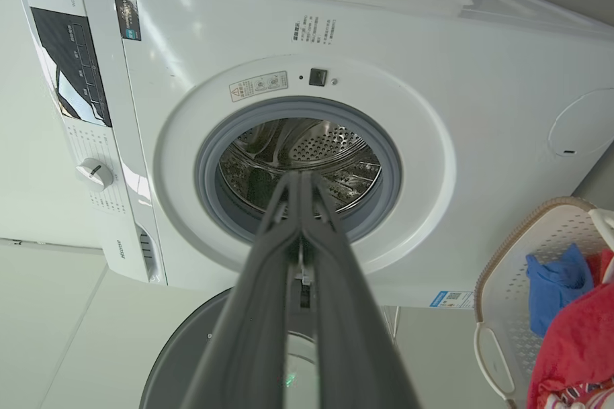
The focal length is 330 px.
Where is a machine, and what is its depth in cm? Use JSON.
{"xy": [473, 80], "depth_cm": 41.8}
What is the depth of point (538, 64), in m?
0.406
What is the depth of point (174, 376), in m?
0.572
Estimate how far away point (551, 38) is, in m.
0.387
